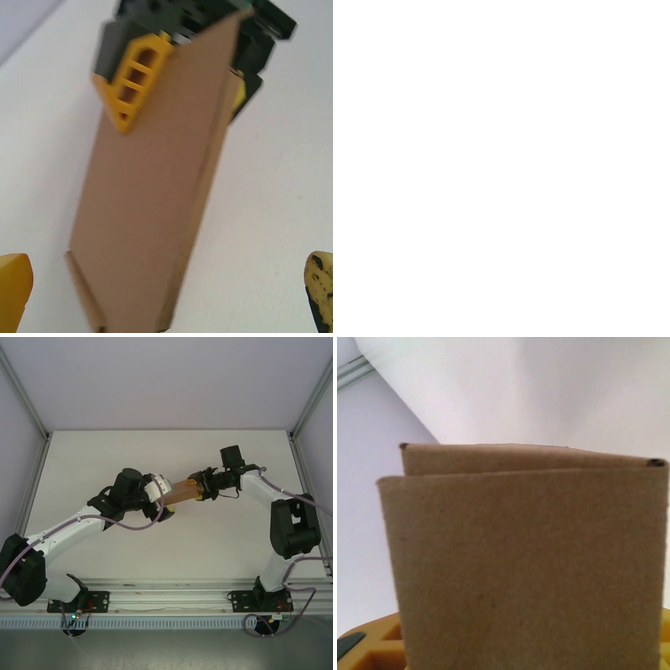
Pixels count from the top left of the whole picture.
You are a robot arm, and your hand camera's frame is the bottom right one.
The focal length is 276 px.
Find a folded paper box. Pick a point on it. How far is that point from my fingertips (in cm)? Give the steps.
Where the fingertips would meet: at (541, 606), depth ≈ 9.4 cm
Folded paper box: at (523, 565), depth ≈ 5.0 cm
Ahead = object depth - fingertip depth = 5.0 - 9.4 = -4.4 cm
Right of the fingertips ≈ -0.4 cm
Down from the fingertips ≈ -2.4 cm
Straight-line distance = sqrt(ahead^2 + right^2 + down^2) = sqrt((-4.4)^2 + (-0.4)^2 + (-2.4)^2) = 5.0 cm
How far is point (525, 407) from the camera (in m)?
0.27
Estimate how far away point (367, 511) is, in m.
0.64
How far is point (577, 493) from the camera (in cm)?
4.9
